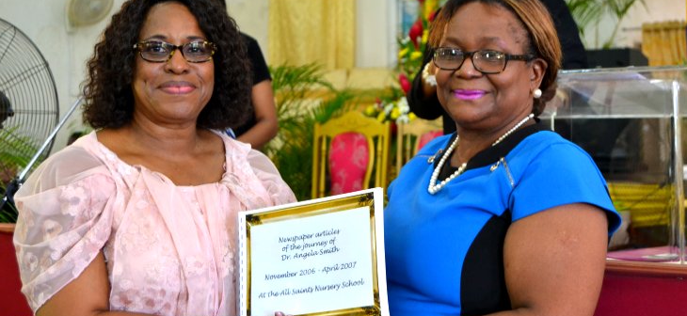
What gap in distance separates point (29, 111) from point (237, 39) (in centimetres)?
167

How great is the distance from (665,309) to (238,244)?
3.25 feet

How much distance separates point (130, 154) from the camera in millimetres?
2211

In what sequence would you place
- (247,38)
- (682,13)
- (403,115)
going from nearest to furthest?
(247,38)
(403,115)
(682,13)

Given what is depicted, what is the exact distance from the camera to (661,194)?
133 inches

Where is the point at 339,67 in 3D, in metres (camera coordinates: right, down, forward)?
(-0.04, -0.80, 8.55)

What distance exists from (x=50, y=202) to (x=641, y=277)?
52.9 inches

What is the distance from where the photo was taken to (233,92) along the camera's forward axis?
2.45m

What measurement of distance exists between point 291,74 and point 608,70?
380 cm

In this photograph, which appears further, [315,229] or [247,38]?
[247,38]

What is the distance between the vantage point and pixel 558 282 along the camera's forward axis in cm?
173

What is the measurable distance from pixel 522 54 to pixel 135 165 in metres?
0.89

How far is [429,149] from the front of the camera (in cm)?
229

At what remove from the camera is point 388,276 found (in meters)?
2.08

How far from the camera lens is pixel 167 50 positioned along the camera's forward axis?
7.25 ft

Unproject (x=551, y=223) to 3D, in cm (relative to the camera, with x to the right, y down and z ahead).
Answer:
(38, 12, 175)

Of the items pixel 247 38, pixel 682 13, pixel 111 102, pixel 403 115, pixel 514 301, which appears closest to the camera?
pixel 514 301

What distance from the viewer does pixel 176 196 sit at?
2148mm

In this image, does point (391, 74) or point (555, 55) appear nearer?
point (555, 55)

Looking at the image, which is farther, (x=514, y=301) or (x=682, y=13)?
(x=682, y=13)

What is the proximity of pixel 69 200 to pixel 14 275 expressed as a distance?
137 cm

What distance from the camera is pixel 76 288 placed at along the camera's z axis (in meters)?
2.00

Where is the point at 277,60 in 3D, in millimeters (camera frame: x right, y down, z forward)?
(-604, -887, 8791)
